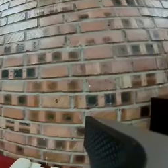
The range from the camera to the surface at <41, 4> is 0.415 meters.
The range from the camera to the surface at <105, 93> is 0.441 meters.
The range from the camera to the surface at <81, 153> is 0.425 meters.
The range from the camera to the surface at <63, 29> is 0.426 meters.
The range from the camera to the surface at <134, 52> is 0.461 meters.
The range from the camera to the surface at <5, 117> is 0.387 meters.
